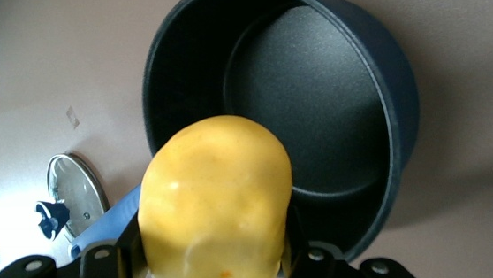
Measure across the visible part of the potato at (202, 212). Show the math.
True size ≈ 5.7 cm
Opposite edges: (138, 212), (286, 212)
Apparent size = 286 − 138 = 148 px
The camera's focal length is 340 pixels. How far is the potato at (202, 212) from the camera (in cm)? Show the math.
Depth = focal length × true size / apparent size = 340 × 5.7 / 148 = 13.1 cm
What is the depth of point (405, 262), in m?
0.241
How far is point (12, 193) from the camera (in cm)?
75.0
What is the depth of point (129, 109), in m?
0.410
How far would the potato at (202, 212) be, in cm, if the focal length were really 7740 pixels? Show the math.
Depth = focal length × true size / apparent size = 7740 × 5.7 / 148 = 298.1 cm
